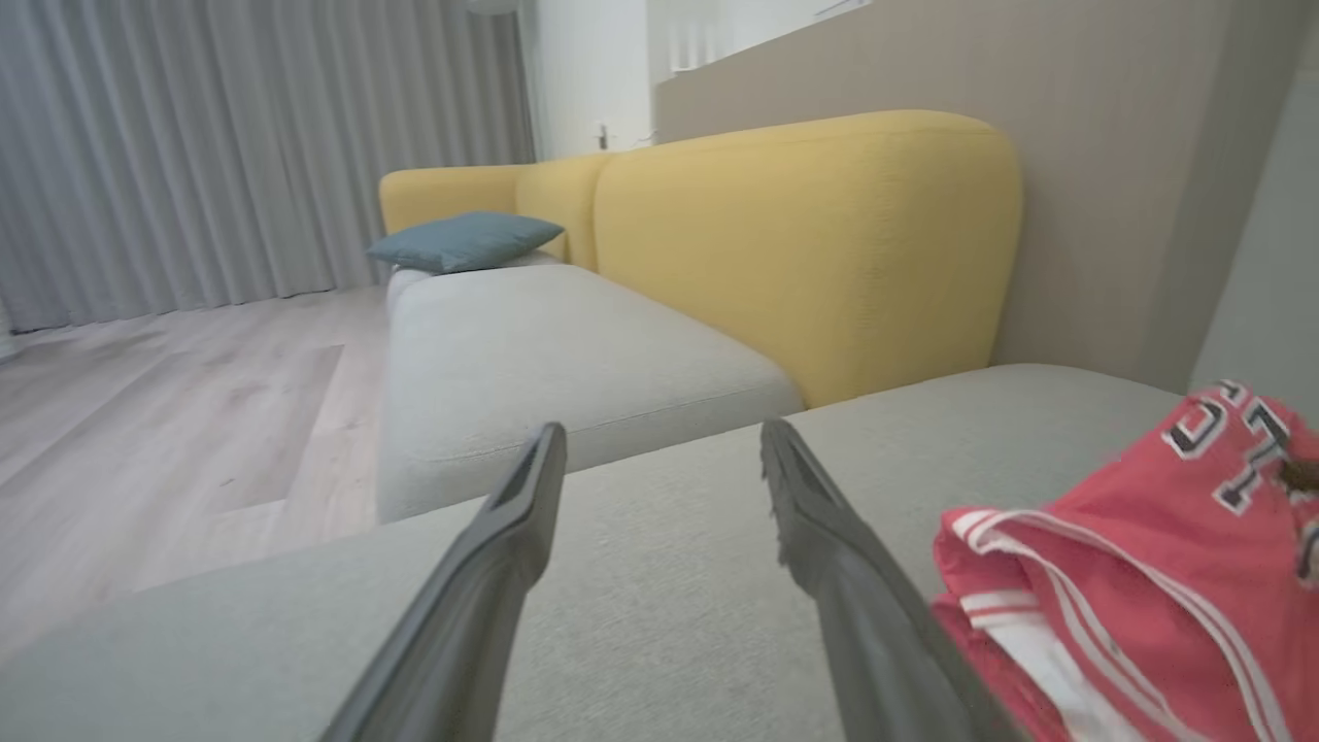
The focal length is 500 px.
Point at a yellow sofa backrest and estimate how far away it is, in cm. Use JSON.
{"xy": [814, 248], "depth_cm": 70.3}
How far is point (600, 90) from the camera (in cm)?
211.5
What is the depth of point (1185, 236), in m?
0.591
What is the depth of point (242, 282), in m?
2.948
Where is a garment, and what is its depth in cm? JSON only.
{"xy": [1133, 577], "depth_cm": 21.5}
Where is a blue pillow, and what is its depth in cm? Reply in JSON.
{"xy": [463, 240], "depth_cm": 154.5}
